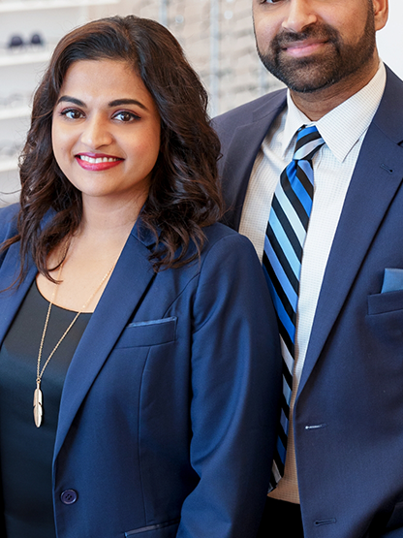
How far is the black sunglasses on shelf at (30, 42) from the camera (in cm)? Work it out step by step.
Edge pixels: (6, 43), (44, 40)
Physical size ≈ 17.6 cm
Size in pixels = √((44 - 6)² + (43 - 40)²) = 38 px
Focal length ≈ 900 px
Depth = focal length · physical size / size in pixels = 900 · 17.6 / 38 = 416.8 cm
